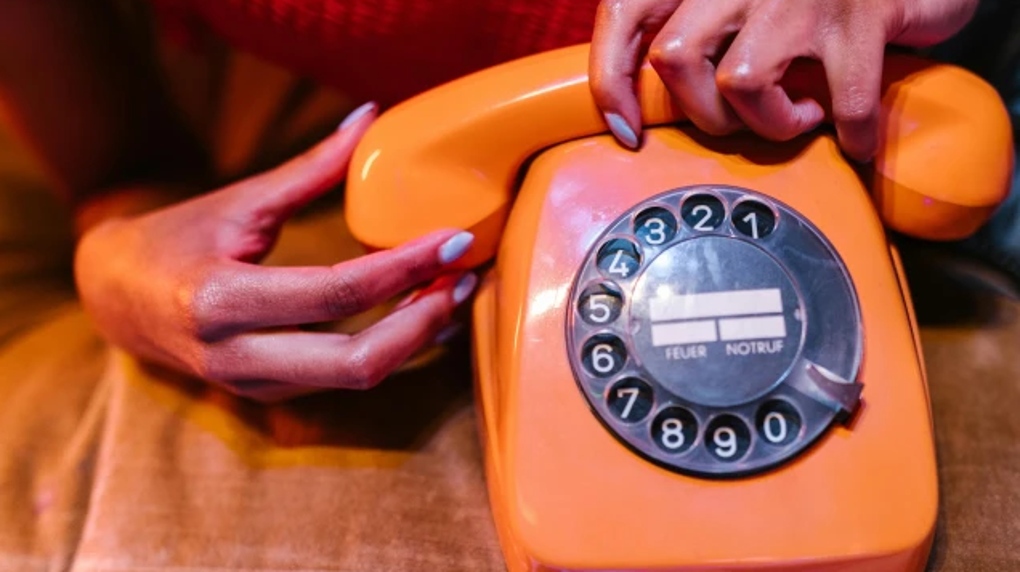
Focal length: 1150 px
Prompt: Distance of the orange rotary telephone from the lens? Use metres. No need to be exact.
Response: Around 0.38 metres

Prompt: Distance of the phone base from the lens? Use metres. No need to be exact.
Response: Around 0.36 metres

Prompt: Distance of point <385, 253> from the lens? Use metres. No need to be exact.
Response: Around 0.41 metres

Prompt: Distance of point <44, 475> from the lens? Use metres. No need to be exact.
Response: Around 0.46 metres

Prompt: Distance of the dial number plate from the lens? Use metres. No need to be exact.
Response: Around 0.38 metres

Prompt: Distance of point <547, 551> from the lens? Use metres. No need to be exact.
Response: Around 0.36 metres

